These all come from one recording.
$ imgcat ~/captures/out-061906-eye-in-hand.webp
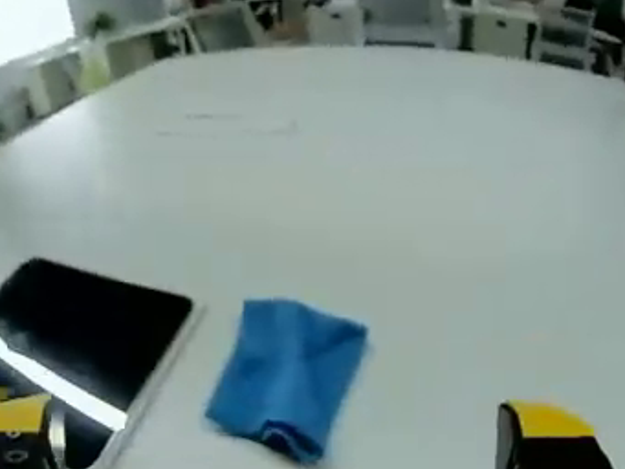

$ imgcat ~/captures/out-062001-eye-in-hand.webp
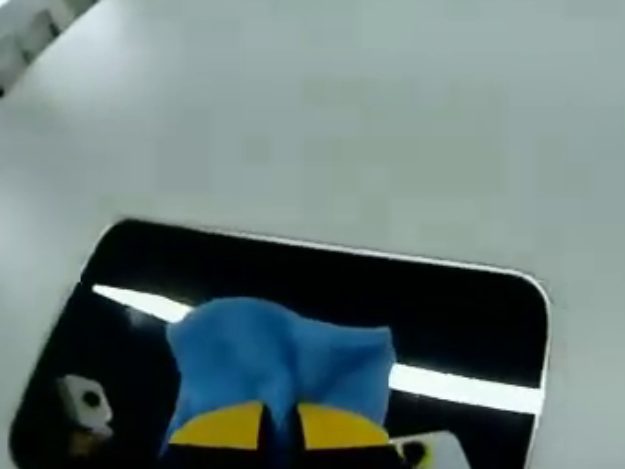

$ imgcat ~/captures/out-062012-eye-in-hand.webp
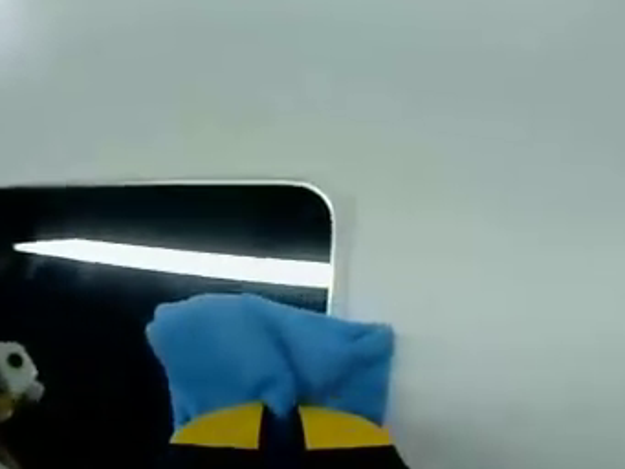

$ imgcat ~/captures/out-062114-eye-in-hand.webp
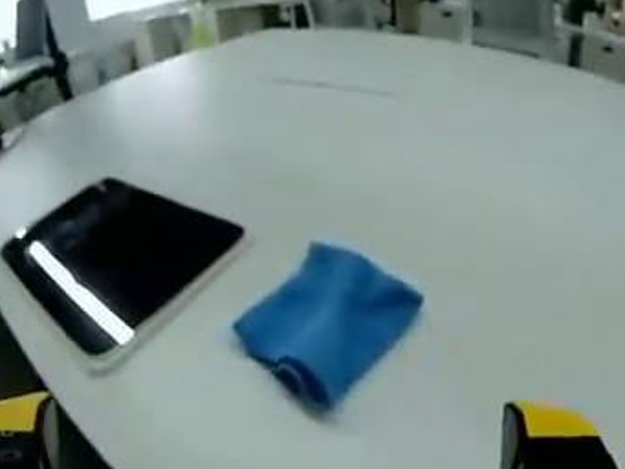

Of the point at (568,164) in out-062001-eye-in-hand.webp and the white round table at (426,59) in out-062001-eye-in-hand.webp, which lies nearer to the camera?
the point at (568,164) in out-062001-eye-in-hand.webp

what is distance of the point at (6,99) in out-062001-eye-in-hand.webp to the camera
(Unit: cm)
48.9 centimetres

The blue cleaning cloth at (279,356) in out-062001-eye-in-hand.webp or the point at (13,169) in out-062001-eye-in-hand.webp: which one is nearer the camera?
the blue cleaning cloth at (279,356) in out-062001-eye-in-hand.webp

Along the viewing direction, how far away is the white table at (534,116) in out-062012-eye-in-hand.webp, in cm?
15.6 centimetres

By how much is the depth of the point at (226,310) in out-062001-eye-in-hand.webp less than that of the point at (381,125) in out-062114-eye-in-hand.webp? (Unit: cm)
34.9 centimetres

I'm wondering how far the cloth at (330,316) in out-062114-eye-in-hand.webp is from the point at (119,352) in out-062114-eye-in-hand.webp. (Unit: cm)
13.2 centimetres

